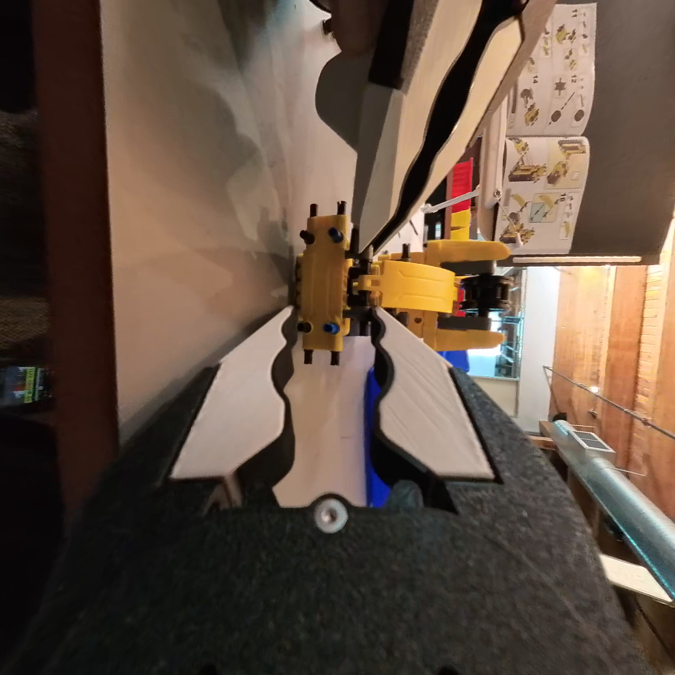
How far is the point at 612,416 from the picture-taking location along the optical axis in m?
4.344

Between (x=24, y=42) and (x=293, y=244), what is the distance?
0.356ft

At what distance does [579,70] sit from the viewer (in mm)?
428

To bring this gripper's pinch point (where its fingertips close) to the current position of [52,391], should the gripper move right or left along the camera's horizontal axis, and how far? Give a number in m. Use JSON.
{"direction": "left", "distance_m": 0.081}

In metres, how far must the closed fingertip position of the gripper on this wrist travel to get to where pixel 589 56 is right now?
0.623

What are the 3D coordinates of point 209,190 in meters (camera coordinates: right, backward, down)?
(-0.049, -0.107, -0.056)

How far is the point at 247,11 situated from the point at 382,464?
7.34 inches

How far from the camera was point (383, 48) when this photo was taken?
0.091 m

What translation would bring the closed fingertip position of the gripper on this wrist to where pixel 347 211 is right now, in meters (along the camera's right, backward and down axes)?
(0.008, -0.085, -0.092)

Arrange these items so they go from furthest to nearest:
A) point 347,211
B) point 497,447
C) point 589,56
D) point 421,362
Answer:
point 589,56, point 347,211, point 421,362, point 497,447

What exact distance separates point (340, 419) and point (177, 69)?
0.229m

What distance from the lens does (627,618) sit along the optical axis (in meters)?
3.585

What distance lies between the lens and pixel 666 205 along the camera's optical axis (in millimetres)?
461

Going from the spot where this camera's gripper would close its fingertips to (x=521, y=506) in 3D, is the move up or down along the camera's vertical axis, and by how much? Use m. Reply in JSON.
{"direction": "down", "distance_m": 0.049}

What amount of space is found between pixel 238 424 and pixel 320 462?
0.158 meters

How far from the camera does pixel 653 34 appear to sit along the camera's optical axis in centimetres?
42.5

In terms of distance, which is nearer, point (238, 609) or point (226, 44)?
point (238, 609)

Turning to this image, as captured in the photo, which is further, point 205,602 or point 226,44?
point 226,44

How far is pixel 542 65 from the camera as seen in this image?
1.400 ft

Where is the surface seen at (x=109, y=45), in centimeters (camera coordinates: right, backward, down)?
(-6.0, -7.5, -7.7)

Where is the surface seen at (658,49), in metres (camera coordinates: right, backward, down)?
(0.484, -0.427, -0.435)

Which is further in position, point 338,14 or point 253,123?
point 253,123

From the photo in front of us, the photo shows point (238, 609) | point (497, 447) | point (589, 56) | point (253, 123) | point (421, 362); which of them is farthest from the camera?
point (589, 56)

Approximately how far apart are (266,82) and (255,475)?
0.555 ft

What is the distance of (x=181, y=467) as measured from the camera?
0.211 ft

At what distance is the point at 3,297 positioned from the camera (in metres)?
0.554

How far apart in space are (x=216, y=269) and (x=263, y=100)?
0.291ft
